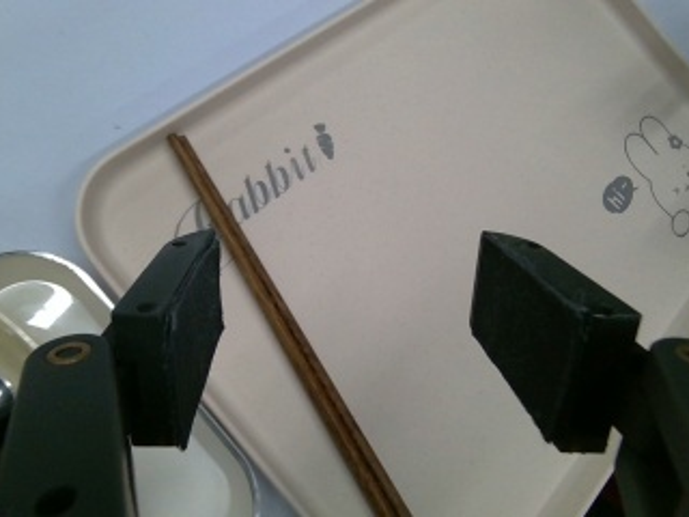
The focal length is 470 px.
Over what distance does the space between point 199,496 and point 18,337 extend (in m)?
0.103

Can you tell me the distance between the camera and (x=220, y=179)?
21.7 cm

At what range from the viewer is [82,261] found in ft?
0.619

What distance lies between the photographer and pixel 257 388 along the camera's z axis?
200 millimetres

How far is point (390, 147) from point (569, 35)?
0.170 meters

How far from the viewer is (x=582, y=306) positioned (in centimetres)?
7.6

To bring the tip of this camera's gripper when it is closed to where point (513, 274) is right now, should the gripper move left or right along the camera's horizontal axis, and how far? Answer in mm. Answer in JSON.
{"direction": "right", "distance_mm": 33}

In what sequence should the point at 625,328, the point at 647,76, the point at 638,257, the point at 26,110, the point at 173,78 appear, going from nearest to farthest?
the point at 625,328, the point at 26,110, the point at 173,78, the point at 638,257, the point at 647,76

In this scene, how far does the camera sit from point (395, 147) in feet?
0.843

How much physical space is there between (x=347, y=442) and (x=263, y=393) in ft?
0.141

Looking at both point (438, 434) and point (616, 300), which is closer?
point (616, 300)

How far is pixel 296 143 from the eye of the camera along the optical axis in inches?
9.28

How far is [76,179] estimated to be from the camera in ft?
0.646

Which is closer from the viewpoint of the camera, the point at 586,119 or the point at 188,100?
the point at 188,100

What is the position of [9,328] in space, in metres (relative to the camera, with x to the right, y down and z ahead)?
(-0.092, 0.019, 0.120)

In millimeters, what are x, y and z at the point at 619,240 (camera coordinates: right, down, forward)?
(166, -11, 299)

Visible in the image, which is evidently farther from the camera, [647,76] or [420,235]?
[647,76]

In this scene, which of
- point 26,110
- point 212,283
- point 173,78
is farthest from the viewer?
point 173,78

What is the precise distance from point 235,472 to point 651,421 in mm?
162

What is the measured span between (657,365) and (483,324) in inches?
1.53

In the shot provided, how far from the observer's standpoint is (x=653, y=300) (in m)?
0.297

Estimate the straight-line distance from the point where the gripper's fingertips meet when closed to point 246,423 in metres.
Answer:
0.115

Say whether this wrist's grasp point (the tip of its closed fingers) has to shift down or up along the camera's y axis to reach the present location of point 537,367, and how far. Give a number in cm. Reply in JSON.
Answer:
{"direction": "down", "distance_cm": 1.7}

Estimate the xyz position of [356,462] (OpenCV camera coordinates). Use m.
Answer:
(0.005, 0.089, 0.205)

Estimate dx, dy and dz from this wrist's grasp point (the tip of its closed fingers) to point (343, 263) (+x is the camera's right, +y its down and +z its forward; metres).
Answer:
(0.000, 0.001, 0.118)

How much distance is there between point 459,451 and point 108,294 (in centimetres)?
17.7

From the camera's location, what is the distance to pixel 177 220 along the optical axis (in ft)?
0.672
